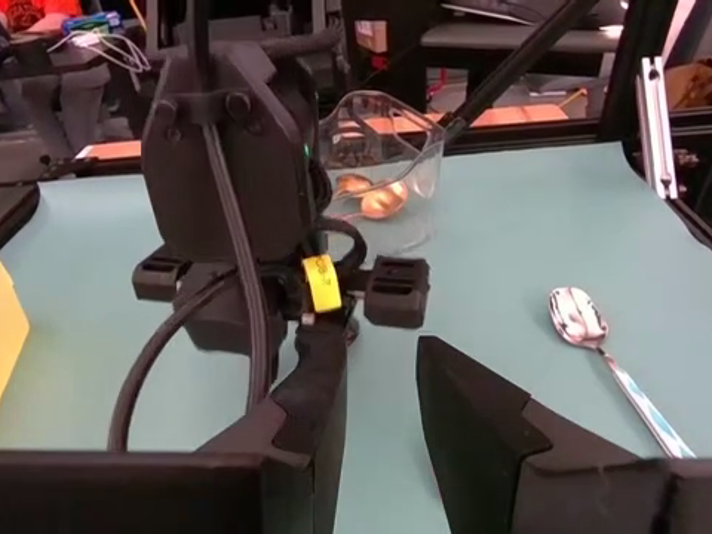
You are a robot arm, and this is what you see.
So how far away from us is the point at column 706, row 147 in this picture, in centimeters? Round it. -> 59
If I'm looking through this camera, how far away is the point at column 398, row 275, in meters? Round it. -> 0.28
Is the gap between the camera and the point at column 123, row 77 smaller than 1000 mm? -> no
